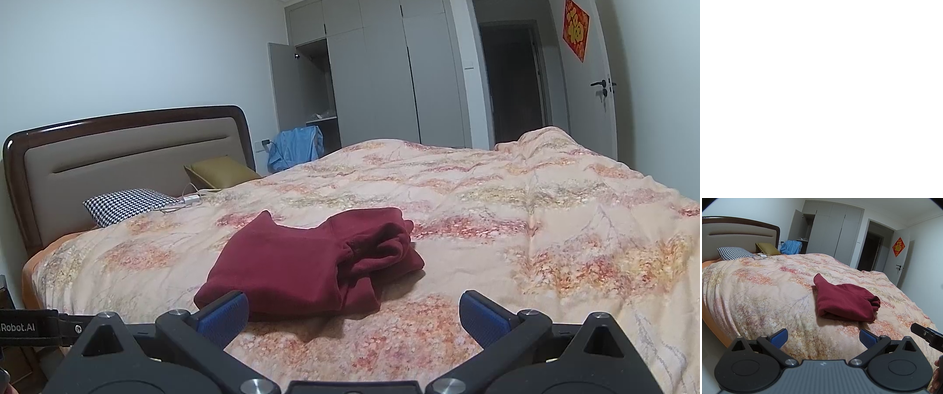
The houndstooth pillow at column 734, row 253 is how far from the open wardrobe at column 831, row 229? My estimate is 2.62 metres.
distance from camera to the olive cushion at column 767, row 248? Around 1.49 metres.
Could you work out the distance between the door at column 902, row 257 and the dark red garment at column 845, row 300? About 2.55 metres, straight-line.
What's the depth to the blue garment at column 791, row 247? It's about 2.50 metres away.
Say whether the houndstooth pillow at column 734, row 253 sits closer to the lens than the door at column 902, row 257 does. yes
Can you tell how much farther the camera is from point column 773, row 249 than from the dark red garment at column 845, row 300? by 1.26 metres
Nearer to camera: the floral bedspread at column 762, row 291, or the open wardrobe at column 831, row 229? The floral bedspread, I think.
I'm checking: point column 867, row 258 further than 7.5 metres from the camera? no
